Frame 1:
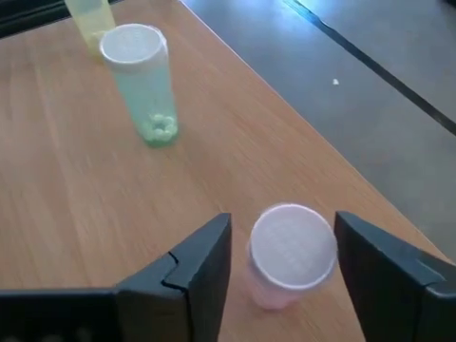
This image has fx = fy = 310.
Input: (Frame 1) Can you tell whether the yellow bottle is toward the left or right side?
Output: Left.
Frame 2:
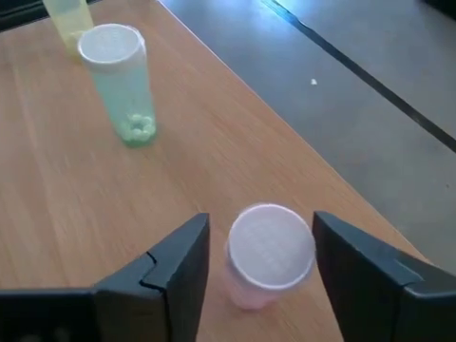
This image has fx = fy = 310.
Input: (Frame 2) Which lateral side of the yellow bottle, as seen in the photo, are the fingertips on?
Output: Right.
